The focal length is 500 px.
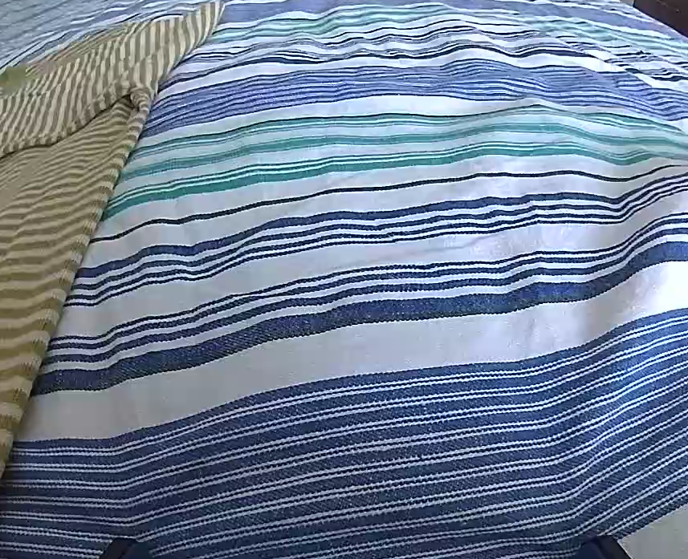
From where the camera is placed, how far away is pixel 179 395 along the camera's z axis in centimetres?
11.1

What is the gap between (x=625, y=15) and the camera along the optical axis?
1.424ft

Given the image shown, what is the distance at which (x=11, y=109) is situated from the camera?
296 millimetres

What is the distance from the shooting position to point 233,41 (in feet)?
1.007

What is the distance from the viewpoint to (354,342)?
11.8cm

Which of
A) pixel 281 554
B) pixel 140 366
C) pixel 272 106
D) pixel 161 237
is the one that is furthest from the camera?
pixel 272 106

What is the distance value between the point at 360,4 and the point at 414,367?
365 mm

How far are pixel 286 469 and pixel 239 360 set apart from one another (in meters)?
0.031

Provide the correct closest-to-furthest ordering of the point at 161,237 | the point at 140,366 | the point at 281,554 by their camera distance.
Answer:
the point at 281,554 → the point at 140,366 → the point at 161,237

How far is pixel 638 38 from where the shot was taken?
0.360 meters

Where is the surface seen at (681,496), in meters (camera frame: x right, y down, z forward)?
(0.077, 0.044, 0.084)

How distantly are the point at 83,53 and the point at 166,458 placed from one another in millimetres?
400

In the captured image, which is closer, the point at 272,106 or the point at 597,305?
the point at 597,305

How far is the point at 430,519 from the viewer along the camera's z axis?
0.294 ft

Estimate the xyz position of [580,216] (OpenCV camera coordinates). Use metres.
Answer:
(0.078, -0.025, 0.152)

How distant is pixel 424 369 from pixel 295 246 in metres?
0.056

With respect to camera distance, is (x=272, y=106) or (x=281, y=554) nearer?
(x=281, y=554)

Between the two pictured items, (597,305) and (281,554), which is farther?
(597,305)

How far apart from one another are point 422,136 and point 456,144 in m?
0.014

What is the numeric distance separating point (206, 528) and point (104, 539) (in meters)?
0.026

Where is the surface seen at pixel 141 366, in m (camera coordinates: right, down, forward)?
(-0.052, 0.020, 0.118)

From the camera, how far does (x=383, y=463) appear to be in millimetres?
97

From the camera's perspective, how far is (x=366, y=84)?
235mm
